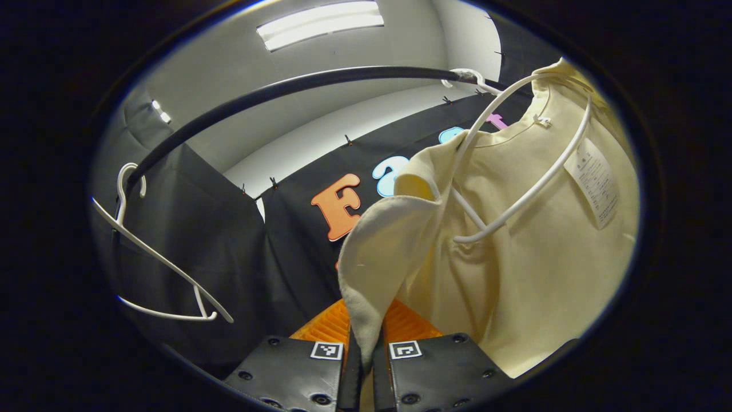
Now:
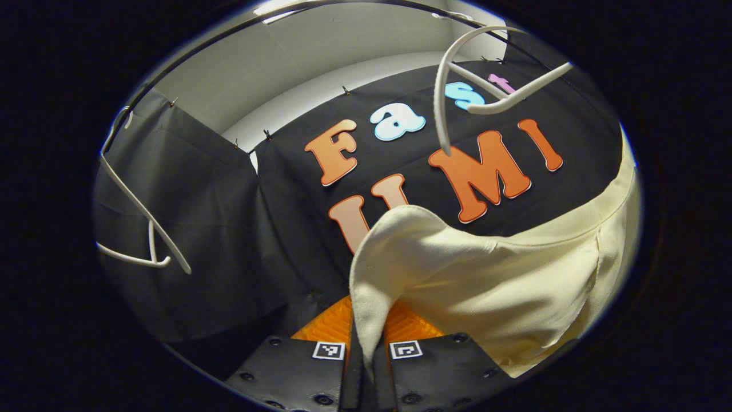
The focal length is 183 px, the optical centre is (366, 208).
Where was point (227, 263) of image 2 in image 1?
[241, 307]
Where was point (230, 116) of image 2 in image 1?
[232, 153]
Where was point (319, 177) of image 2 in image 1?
[326, 232]
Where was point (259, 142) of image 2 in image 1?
[265, 189]
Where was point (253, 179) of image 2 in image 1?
[261, 227]
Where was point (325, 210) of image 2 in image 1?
[332, 264]
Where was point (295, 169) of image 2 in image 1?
[303, 222]
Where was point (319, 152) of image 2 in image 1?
[325, 207]
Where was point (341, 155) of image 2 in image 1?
[346, 211]
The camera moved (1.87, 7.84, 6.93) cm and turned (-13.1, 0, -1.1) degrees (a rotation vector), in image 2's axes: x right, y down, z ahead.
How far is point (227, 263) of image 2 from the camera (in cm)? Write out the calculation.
Same point in image 1: (241, 307)
Lens distortion: too large to triangulate
Estimated depth ≈ 50.8 cm
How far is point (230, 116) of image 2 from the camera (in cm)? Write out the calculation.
Same point in image 1: (232, 153)
Lens distortion: too large to triangulate
Estimated depth ≈ 109.3 cm
